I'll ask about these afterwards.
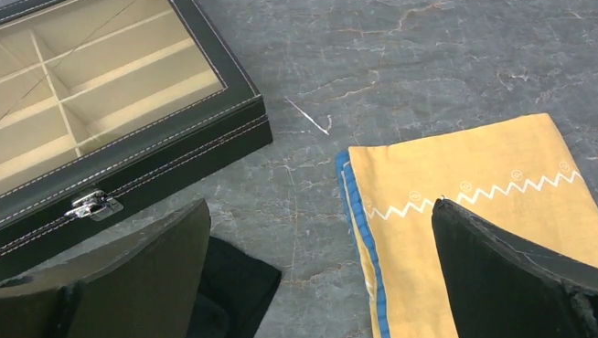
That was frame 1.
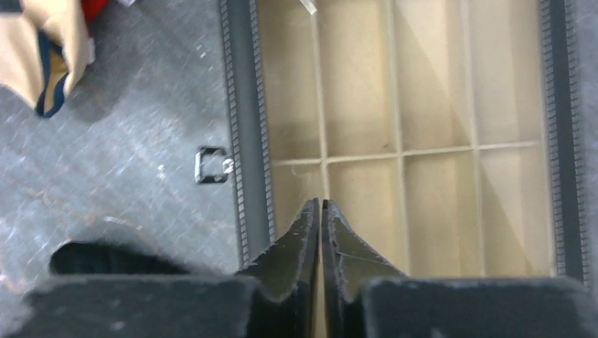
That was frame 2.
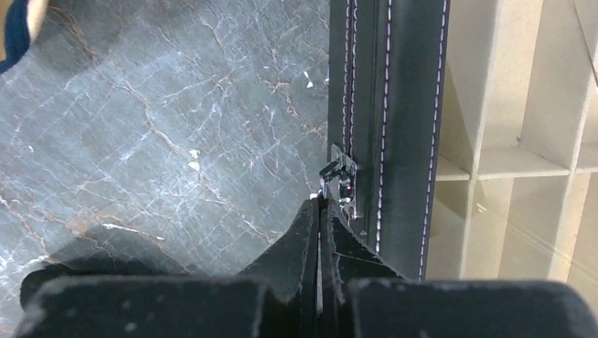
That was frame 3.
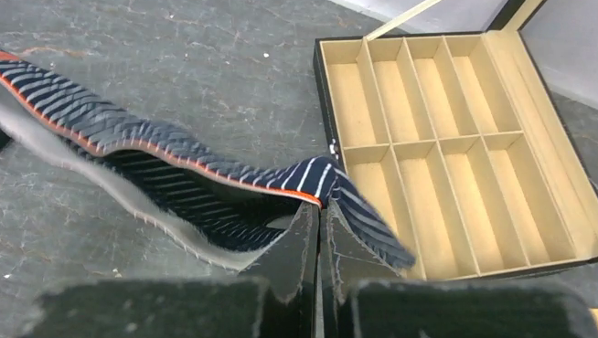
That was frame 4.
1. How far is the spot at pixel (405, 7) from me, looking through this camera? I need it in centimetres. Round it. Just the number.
60
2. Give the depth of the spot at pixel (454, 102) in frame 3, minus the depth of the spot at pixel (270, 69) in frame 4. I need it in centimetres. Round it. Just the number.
-34
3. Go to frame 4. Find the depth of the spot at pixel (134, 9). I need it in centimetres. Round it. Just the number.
60
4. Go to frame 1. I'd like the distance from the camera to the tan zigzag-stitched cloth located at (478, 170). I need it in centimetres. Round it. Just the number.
37
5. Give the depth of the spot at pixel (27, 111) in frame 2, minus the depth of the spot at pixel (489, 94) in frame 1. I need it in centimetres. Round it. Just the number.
-8
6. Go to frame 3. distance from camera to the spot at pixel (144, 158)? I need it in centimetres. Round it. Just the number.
22
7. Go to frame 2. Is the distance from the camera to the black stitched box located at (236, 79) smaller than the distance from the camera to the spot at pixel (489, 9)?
yes
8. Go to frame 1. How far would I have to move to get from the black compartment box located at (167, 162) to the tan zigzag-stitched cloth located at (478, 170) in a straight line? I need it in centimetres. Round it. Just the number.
29
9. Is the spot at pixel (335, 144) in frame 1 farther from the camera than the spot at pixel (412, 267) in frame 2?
yes
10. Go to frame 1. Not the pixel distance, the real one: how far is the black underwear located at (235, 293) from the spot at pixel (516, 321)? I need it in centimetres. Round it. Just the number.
29
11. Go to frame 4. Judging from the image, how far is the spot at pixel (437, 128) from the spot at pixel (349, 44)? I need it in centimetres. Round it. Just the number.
16
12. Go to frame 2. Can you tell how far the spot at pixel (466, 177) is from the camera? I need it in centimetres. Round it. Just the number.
34
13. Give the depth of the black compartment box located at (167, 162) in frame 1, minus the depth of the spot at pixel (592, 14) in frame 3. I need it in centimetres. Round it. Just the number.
16
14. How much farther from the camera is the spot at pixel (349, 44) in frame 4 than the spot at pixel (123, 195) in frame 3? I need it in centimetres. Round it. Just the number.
30
